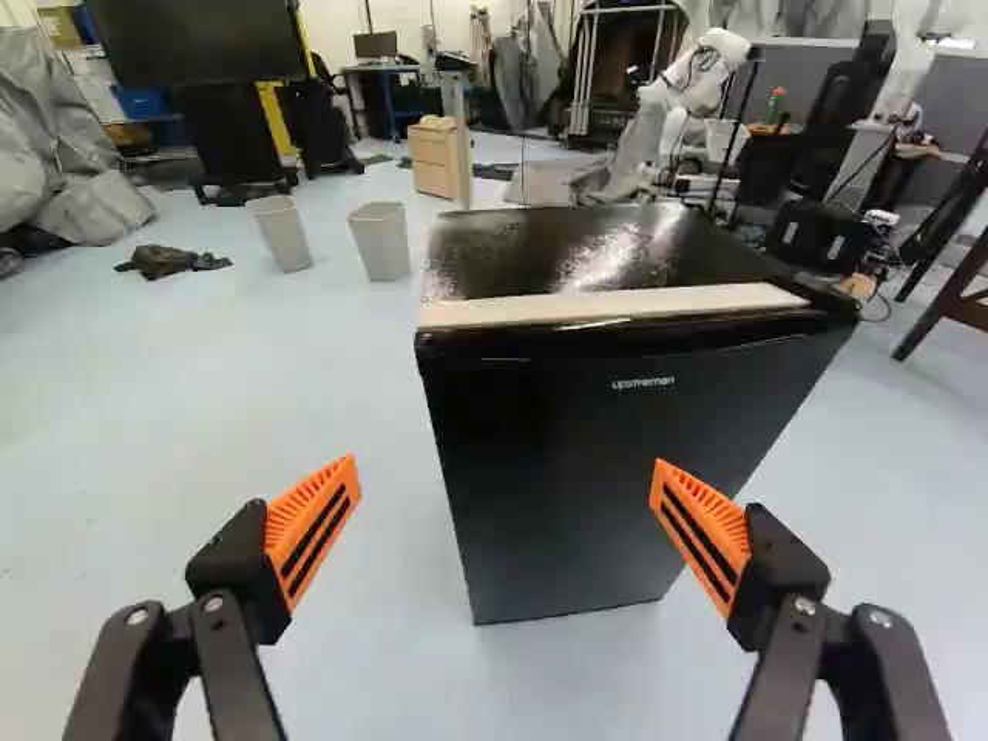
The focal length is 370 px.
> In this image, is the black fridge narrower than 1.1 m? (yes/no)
Yes.
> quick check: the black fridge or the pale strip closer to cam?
The pale strip.
